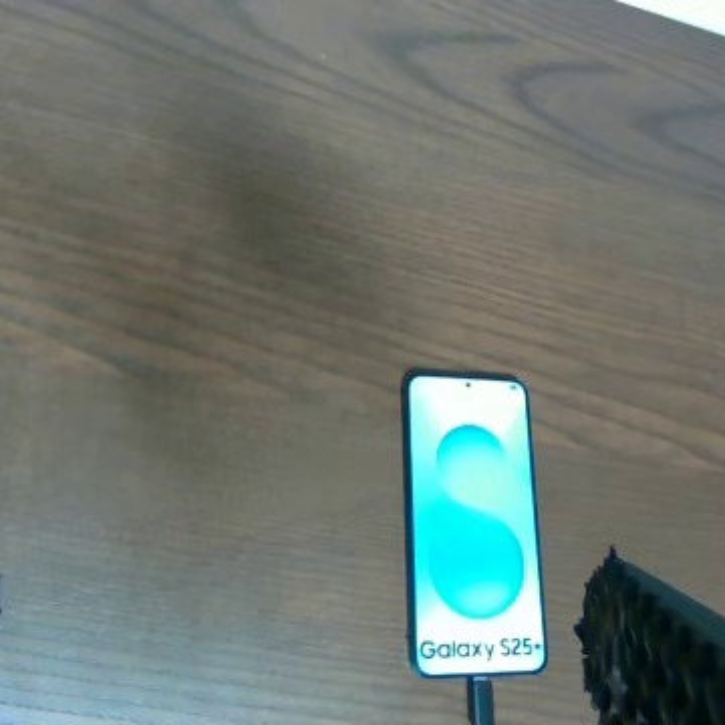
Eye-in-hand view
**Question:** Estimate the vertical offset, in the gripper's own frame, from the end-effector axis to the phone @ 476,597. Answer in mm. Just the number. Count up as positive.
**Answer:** -189

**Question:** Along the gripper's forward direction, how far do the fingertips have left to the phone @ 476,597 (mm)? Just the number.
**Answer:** 183

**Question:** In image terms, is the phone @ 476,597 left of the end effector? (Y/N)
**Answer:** N

